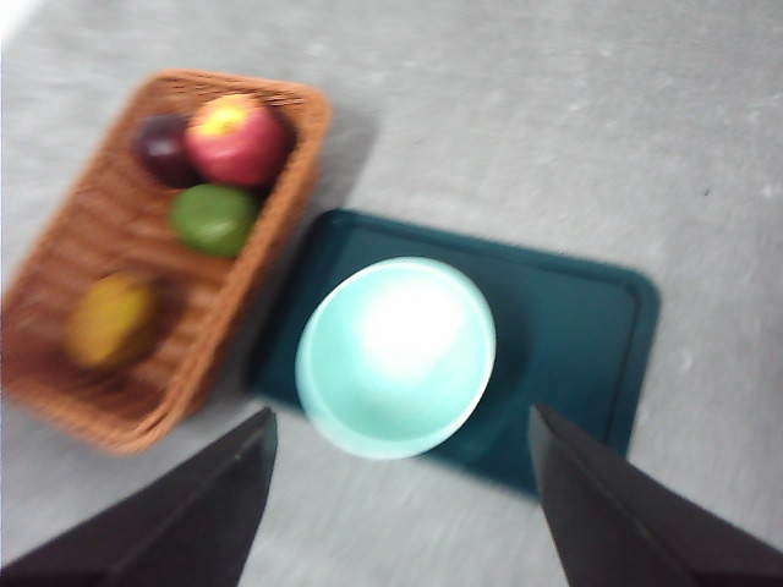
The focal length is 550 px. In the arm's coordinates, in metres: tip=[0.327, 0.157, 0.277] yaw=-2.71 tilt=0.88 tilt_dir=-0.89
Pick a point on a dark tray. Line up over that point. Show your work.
Dark tray: pixel (575, 336)
Where the gripper would land: (515, 522)
Error right in the picture ≈ 0.049 m
Error up in the picture ≈ 0.114 m
Picture right, in the arm's axes = (cos(yaw), sin(yaw)) = (cos(-2.71), sin(-2.71)) = (-0.908, -0.418)
Picture up, in the arm's axes = (-sin(yaw), cos(yaw)) = (0.418, -0.908)
Move = error right × picture right + error up × picture up = 0.049 × (-0.908, -0.418) + 0.114 × (0.418, -0.908) = (0.003, -0.124) m
Target = tip + move = (0.327, 0.157) + (0.003, -0.124) = (0.330, 0.033) m
Distance to move = √(0.003² + (-0.124)²) = 0.124 m
Lined up before the move (within 0.02 m)? 0.124 ≥ 0.02, so no
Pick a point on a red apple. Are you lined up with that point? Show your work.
Red apple: pixel (239, 137)
Where the gripper would land: (515, 522)
Error right in the picture ≈ -0.173 m
Error up in the picture ≈ 0.260 m
Picture right, in the arm's axes = (cos(yaw), sin(yaw)) = (cos(-2.71), sin(-2.71)) = (-0.908, -0.418)
Picture up, in the arm's axes = (-sin(yaw), cos(yaw)) = (0.418, -0.908)
Move = error right × picture right + error up × picture up = -0.173 × (-0.908, -0.418) + 0.260 × (0.418, -0.908) = (0.266, -0.164) m
Target = tip + move = (0.327, 0.157) + (0.266, -0.164) = (0.593, -0.007) m
Distance to move = √(0.266² + (-0.164)²) = 0.312 m
Lined up (within 0.02 m)? 0.312 ≥ 0.02, so no
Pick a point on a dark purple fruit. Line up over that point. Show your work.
Dark purple fruit: pixel (163, 146)
Where the gripper would land: (515, 522)
Error right in the picture ≈ -0.244 m
Error up in the picture ≈ 0.271 m
Picture right, in the arm's axes = (cos(yaw), sin(yaw)) = (cos(-2.71), sin(-2.71)) = (-0.908, -0.418)
Picture up, in the arm's axes = (-sin(yaw), cos(yaw)) = (0.418, -0.908)
Move = error right × picture right + error up × picture up = -0.244 × (-0.908, -0.418) + 0.271 × (0.418, -0.908) = (0.335, -0.144) m
Target = tip + move = (0.327, 0.157) + (0.335, -0.144) = (0.662, 0.013) m
Distance to move = √(0.335² + (-0.144)²) = 0.365 m
Lined up before the move (within 0.02 m)? 0.365 ≥ 0.02, so no
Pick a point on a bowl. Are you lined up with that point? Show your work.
Bowl: pixel (398, 357)
Where the gripper would land: (515, 522)
Error right in the picture ≈ -0.071 m
Error up in the picture ≈ 0.106 m
Picture right, in the arm's axes = (cos(yaw), sin(yaw)) = (cos(-2.71), sin(-2.71)) = (-0.908, -0.418)
Picture up, in the arm's axes = (-sin(yaw), cos(yaw)) = (0.418, -0.908)
Move = error right × picture right + error up × picture up = -0.071 × (-0.908, -0.418) + 0.106 × (0.418, -0.908) = (0.109, -0.067) m
Target = tip + move = (0.327, 0.157) + (0.109, -0.067) = (0.436, 0.090) m
Distance to move = √(0.109² + (-0.067)²) = 0.128 m
Lined up (within 0.02 m)? 0.128 ≥ 0.02, so no
